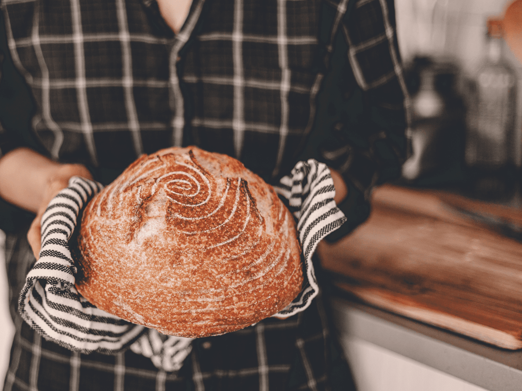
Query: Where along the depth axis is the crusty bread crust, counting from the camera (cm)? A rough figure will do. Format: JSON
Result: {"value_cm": 68}
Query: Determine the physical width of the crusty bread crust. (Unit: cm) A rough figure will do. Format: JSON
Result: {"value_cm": 21}
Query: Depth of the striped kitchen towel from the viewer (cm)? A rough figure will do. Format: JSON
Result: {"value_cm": 76}
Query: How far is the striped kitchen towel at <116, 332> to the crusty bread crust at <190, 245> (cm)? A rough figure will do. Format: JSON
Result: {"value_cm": 15}
